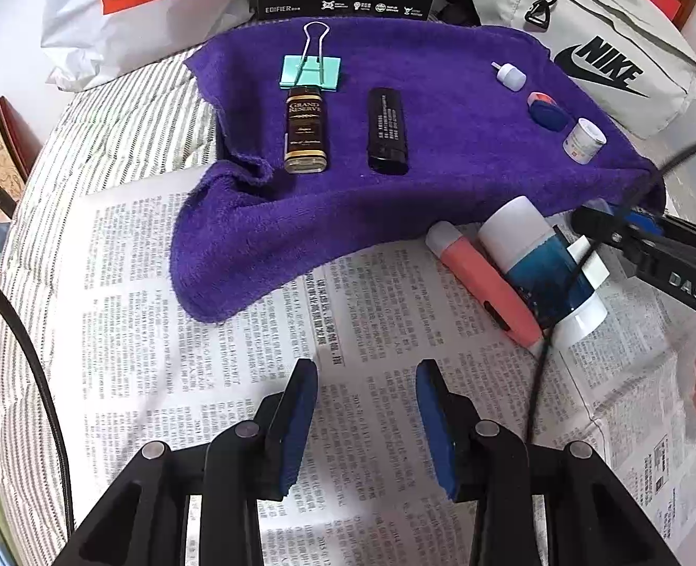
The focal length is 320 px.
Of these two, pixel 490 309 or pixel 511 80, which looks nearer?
pixel 490 309

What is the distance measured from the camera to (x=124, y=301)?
13.4cm

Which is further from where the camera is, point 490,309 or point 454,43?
point 454,43

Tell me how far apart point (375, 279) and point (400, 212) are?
0.034 metres

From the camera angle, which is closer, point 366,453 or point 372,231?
point 366,453

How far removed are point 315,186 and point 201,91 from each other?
103 mm

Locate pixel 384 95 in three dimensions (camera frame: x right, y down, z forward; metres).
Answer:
(0.023, -0.127, 0.190)

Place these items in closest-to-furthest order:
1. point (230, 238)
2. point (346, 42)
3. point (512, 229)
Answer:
1. point (230, 238)
2. point (512, 229)
3. point (346, 42)

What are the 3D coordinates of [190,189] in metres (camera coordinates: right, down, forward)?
(-0.091, -0.053, 0.163)

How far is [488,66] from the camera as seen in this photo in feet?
0.825

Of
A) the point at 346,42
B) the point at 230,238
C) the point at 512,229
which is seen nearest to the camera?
the point at 230,238

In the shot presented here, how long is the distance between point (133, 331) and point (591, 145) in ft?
1.092

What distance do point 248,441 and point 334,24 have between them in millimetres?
294

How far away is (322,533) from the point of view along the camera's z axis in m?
0.099

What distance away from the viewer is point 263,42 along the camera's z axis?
19.8 centimetres

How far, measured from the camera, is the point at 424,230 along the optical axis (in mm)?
159

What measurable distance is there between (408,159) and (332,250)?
0.078m

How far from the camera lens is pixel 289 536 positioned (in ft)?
0.319

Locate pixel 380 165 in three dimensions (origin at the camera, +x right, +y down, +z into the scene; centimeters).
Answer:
(1.8, -6.5, 16.7)

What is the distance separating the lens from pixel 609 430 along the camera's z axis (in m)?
0.115

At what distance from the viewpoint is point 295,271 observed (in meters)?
0.146

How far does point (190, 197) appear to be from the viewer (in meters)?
0.118
